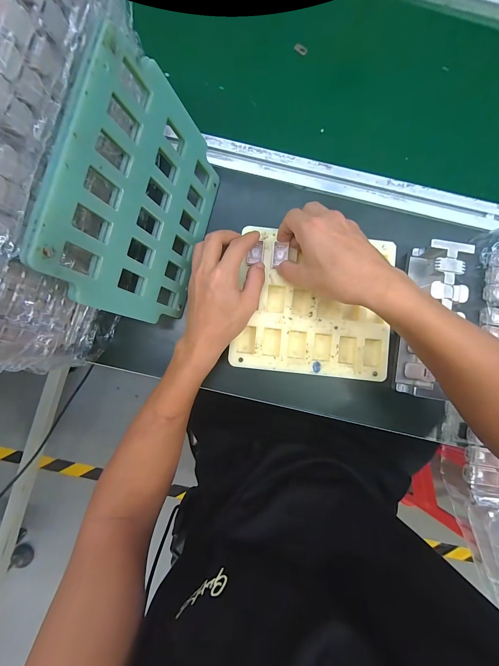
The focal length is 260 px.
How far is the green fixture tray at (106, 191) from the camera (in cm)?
27.1
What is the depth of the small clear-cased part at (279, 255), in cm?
33.3
